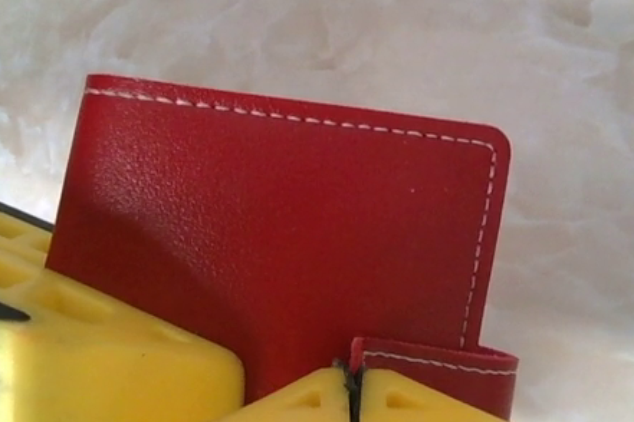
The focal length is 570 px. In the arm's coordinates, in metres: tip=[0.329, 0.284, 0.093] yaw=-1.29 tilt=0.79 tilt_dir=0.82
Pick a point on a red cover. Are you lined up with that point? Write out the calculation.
Red cover: pixel (289, 230)
Going straight down, the gripper lands at: (488, 358)
Error right in the image ≈ -0.007 m
Error up in the image ≈ 0.028 m
Image right, in the arm's axes = (cos(yaw), sin(yaw)) = (cos(-1.29), sin(-1.29)) = (0.277, -0.961)
Image up, in the arm's axes = (-sin(yaw), cos(yaw)) = (0.961, 0.277)
Move = error right × image right + error up × image up = -0.007 × (0.277, -0.961) + 0.028 × (0.961, 0.277) = (0.025, 0.014) m
Goal = tip + move = (0.329, 0.284) + (0.025, 0.014) = (0.354, 0.298) m
Distance to move = √(0.025² + 0.014²) = 0.029 m
Lined up (within 0.02 m)? 0.029 ≥ 0.02, so no
